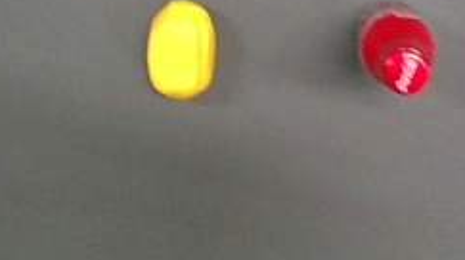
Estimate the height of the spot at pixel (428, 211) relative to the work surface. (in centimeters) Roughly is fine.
0cm
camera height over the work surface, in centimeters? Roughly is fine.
60cm
